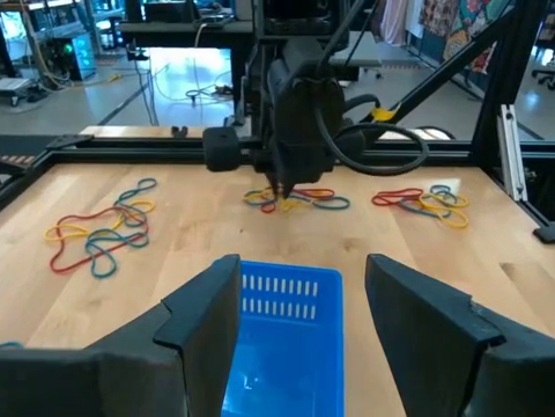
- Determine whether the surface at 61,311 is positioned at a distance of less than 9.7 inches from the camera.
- No.
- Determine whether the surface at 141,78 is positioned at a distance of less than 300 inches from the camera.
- Yes.
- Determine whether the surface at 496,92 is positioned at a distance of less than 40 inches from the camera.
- Yes.
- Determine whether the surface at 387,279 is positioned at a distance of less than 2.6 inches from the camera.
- No.
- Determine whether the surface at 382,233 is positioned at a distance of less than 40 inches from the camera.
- Yes.
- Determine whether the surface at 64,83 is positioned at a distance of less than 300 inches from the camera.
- Yes.
